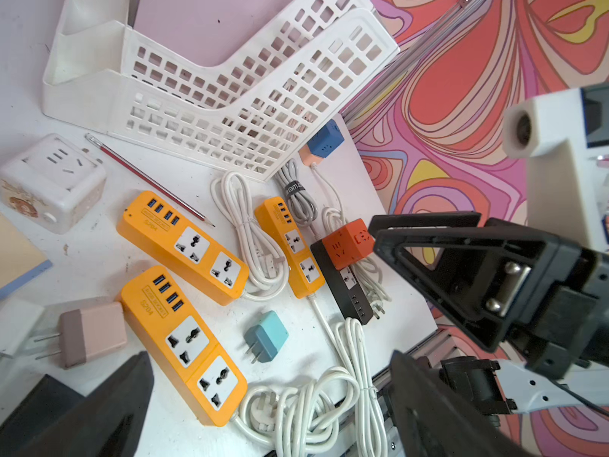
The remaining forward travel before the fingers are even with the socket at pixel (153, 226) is 19.1 cm.
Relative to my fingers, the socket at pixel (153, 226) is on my left.
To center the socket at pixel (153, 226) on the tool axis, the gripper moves 12.7 cm left and 4.1 cm down.
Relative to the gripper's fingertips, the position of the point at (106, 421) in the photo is lower.
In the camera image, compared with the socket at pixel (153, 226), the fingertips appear lower.
